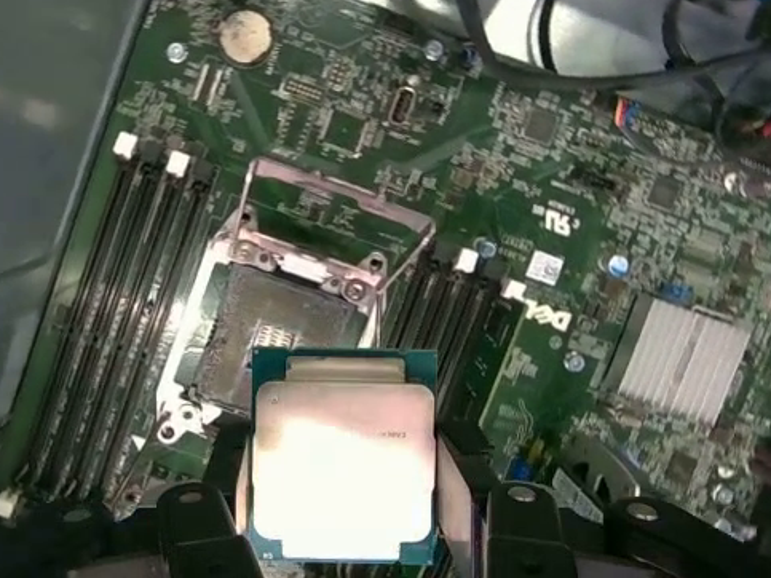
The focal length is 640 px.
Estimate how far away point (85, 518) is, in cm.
10.6
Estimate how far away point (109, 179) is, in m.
0.251
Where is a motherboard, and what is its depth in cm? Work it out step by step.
Pixel: (616, 312)
Edge pixels: (81, 209), (770, 432)
Size in pixels = √((770 − 81)² + (432 − 209)²) = 724 px
Physical size ≈ 30.4 cm
Depth = focal length × physical size ÷ size in pixels = 640 × 30.4 ÷ 724 = 26.9 cm
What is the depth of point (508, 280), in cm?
24.3
